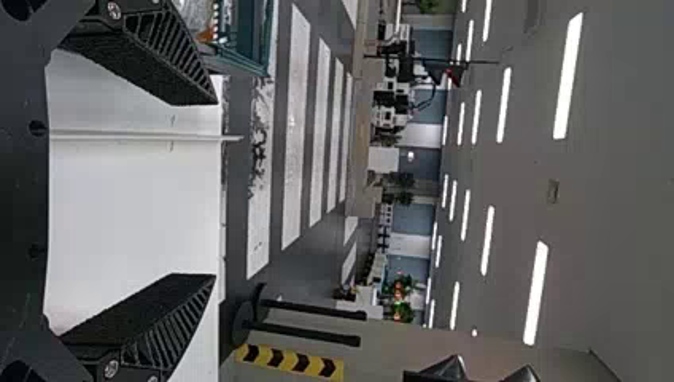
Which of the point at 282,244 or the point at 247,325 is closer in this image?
the point at 247,325

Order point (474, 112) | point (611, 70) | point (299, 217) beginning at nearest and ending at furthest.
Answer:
point (611, 70) → point (299, 217) → point (474, 112)

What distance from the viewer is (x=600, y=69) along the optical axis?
9.772 ft

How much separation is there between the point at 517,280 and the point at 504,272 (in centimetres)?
53.3

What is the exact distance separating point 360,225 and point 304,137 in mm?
5999

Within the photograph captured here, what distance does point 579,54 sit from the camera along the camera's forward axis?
3364 mm

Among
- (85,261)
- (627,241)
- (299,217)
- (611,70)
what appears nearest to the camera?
(85,261)

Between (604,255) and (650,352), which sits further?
(604,255)

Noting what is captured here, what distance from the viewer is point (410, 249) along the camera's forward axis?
47.842 ft

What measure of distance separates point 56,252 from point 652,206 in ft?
9.85

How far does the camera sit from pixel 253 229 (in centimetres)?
261.3

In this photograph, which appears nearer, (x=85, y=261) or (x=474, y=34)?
(x=85, y=261)

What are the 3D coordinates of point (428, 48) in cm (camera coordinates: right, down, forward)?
(365.8, -565.5, 1378.5)

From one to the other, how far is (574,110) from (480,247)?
12.566 feet

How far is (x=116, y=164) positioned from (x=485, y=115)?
7722mm

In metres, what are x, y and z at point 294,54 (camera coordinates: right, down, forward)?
(-0.387, -1.229, 3.144)

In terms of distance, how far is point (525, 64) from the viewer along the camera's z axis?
5012mm

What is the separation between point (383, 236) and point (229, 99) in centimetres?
1325.4

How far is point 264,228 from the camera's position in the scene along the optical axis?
2.84 m

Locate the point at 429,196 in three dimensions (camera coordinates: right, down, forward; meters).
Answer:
(3.856, 0.299, 14.346)

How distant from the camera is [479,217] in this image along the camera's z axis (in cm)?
701.0

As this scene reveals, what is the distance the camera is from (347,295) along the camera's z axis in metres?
6.97

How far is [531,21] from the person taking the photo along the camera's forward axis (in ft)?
15.50
